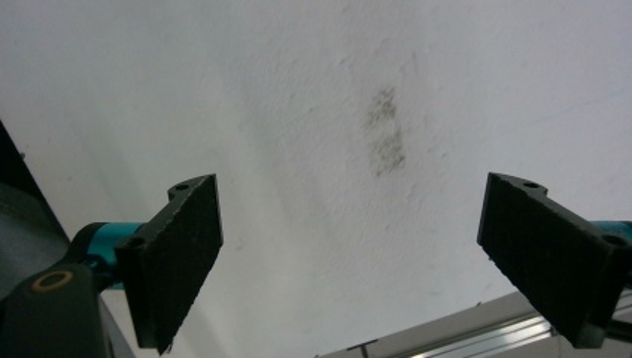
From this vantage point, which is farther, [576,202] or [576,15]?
[576,202]

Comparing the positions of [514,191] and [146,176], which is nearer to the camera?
[514,191]

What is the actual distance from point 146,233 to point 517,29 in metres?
0.229

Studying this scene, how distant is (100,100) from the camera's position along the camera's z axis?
7.15 inches

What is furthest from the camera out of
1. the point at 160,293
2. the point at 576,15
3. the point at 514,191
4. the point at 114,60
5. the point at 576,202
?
the point at 576,202

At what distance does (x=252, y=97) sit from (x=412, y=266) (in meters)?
0.155

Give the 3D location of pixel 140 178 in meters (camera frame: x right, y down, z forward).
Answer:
(-0.105, 0.000, 0.194)

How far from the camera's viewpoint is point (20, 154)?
186 mm

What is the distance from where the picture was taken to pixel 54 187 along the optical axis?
190 millimetres

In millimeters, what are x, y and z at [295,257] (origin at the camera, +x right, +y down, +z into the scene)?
(-13, 52, 216)

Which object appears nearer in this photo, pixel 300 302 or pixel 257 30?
pixel 257 30

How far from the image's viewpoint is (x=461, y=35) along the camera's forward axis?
7.64 inches

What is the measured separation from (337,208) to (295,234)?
1.28 inches

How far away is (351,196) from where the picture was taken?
0.210 m

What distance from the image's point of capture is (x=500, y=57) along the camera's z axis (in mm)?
200

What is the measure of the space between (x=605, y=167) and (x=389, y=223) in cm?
15.8

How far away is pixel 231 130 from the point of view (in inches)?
7.58

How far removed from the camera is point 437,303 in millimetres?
237

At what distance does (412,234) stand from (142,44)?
20.2cm

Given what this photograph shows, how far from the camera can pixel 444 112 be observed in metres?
0.204

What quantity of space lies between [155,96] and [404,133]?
0.492 ft

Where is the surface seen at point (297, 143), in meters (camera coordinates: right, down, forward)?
(-0.011, -0.021, 0.199)

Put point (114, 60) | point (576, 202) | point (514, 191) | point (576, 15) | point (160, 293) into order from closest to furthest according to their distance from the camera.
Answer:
point (160, 293)
point (514, 191)
point (114, 60)
point (576, 15)
point (576, 202)
